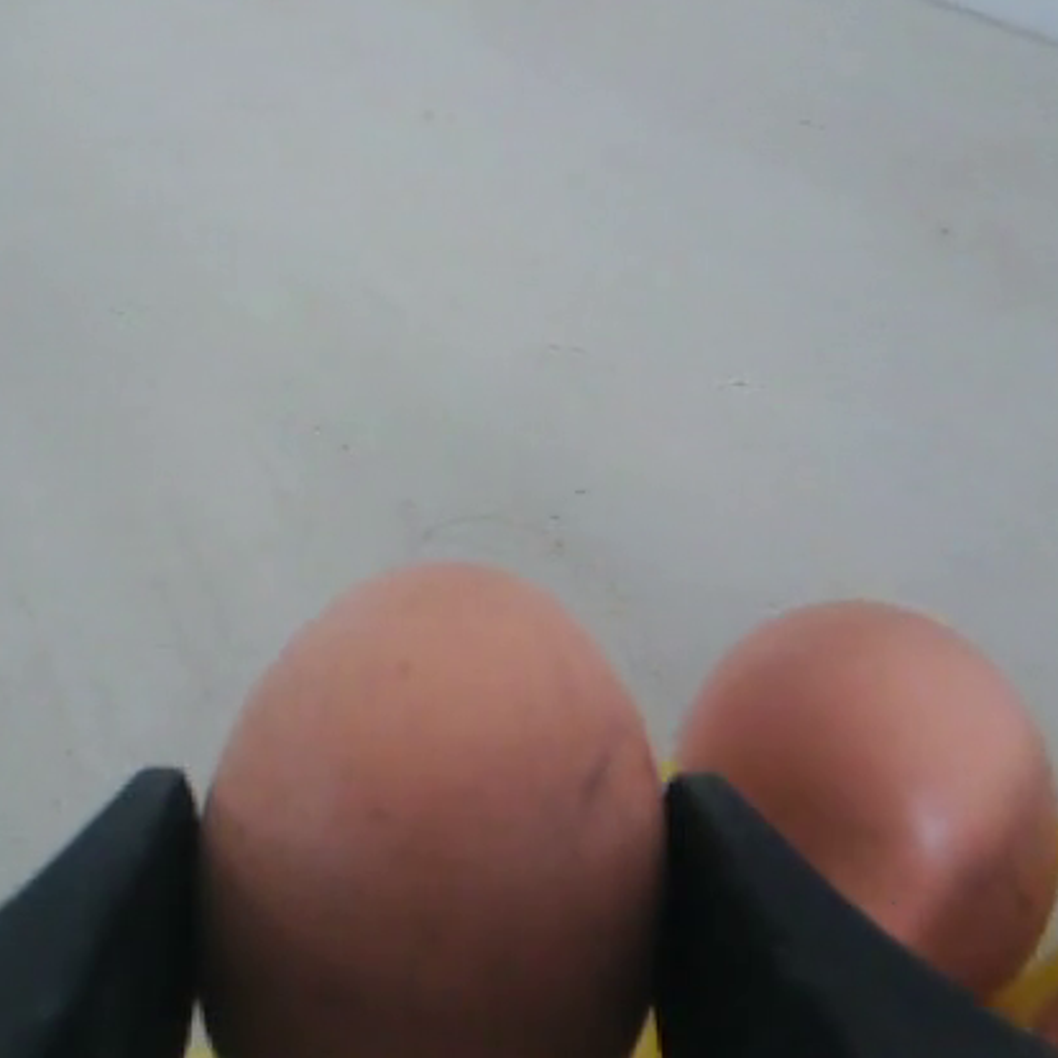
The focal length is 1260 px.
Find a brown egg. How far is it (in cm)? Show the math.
Position in the image: (433, 821)
Edge pixels: (203, 877), (660, 877)
Size in the image = 660 - 203 = 457 px
Real size ~ 3.8 cm
Depth = focal length * real size / size in the image = 1260 * 3.8 / 457 = 10.5 cm
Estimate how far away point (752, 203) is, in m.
0.349
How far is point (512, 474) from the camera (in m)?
0.279
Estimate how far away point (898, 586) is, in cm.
24.0
